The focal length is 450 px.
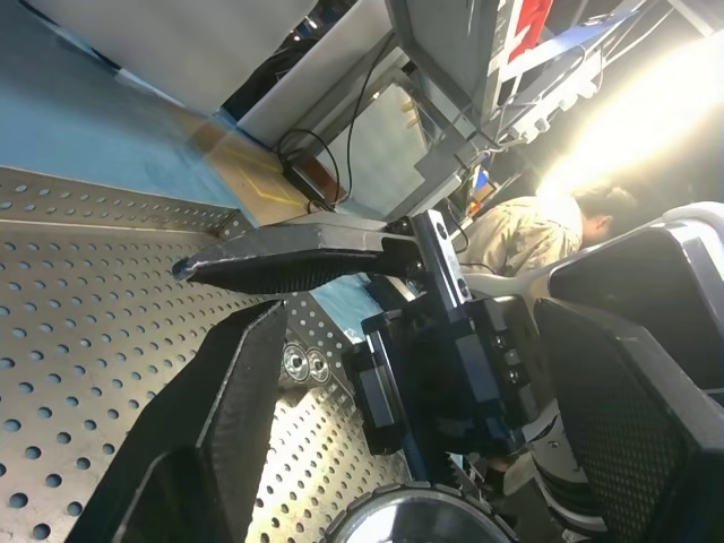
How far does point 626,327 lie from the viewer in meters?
0.080

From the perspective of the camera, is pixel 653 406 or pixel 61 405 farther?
pixel 61 405

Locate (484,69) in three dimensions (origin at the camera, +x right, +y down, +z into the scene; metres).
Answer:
(0.187, -0.314, 0.660)

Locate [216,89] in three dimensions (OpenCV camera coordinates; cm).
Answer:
(-25.1, -32.8, 76.6)

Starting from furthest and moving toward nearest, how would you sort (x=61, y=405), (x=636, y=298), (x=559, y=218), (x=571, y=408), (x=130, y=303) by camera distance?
1. (x=559, y=218)
2. (x=130, y=303)
3. (x=61, y=405)
4. (x=636, y=298)
5. (x=571, y=408)

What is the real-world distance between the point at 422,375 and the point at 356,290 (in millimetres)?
640

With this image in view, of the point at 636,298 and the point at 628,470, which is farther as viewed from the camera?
the point at 636,298

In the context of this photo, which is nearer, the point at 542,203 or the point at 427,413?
the point at 427,413

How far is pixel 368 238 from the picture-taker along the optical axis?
5.06 inches

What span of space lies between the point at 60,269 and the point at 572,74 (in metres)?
1.041

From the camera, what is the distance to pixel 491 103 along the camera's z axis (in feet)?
2.776

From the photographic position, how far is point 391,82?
1.123 m

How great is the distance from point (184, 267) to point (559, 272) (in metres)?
0.127

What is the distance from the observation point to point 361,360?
14.5 cm

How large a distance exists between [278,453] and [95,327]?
145 mm

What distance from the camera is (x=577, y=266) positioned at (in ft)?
0.494

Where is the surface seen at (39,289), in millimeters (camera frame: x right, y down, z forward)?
(-179, 6, 244)

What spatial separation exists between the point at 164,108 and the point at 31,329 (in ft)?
1.769

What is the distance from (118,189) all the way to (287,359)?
0.179 m

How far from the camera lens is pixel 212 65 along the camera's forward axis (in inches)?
28.03

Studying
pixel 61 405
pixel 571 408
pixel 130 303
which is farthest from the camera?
pixel 130 303

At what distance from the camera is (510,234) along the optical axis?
48.88 inches

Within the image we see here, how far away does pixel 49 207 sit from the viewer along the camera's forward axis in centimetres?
27.9
